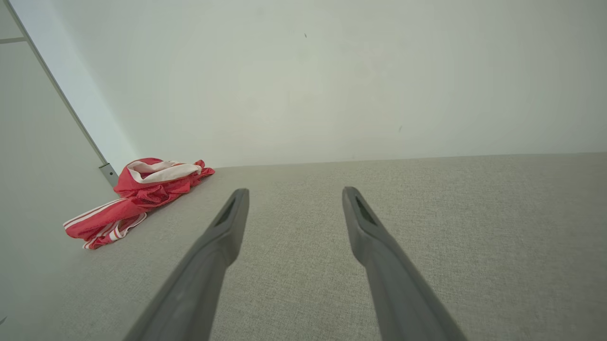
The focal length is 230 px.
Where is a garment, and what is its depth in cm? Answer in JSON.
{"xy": [137, 199], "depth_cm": 42.9}
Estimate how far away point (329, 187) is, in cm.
36.6
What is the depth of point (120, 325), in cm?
23.3
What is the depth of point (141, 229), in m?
0.393
